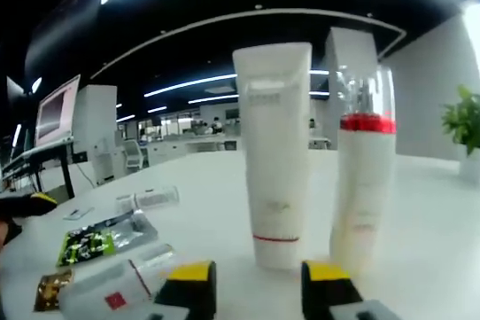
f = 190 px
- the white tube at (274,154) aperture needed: 1.8 inches
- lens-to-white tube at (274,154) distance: 5.0 inches
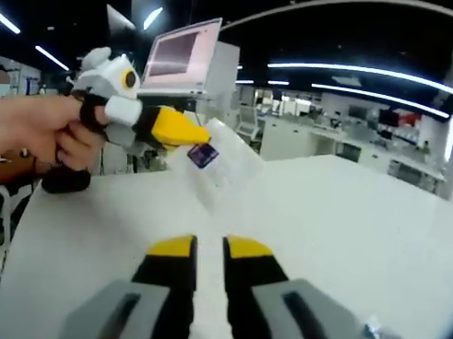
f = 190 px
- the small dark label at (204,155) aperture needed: 0.8 inches
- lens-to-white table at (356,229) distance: 9.7 inches
